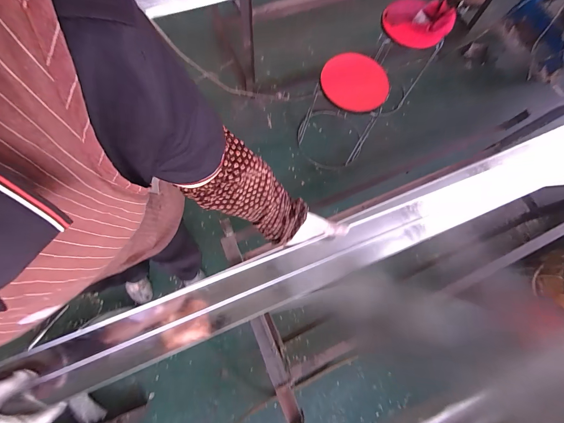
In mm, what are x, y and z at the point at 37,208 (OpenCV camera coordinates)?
(-134, -1, 149)

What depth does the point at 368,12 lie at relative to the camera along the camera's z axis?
138.4 centimetres

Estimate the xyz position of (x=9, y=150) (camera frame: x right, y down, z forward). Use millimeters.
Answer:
(-149, -33, 150)

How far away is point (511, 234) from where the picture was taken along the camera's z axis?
1300 mm

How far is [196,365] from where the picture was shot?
1.171 metres

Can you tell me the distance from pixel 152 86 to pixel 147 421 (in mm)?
1396

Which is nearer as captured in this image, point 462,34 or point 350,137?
point 350,137

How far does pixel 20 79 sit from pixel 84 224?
0.418 feet

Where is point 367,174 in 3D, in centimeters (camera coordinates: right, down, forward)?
(43.7, -18.7, 143.5)

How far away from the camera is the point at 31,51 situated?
4.82 inches

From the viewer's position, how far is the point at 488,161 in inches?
35.11

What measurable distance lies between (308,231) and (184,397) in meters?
1.028

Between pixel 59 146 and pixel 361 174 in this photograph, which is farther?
pixel 361 174

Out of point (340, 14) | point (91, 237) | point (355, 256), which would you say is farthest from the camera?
point (340, 14)

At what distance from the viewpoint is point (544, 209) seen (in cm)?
130.5

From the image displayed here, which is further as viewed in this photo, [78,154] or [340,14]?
[340,14]

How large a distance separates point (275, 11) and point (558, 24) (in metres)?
2.039

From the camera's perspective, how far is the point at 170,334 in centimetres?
81.6

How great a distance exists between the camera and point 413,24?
1.203 m

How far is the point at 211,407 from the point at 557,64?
8.697ft

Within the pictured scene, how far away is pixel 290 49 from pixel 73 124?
1.694 meters

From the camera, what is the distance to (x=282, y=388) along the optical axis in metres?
0.674

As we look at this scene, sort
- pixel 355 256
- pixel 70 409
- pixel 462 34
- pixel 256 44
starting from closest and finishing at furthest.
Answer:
pixel 355 256 < pixel 70 409 < pixel 256 44 < pixel 462 34
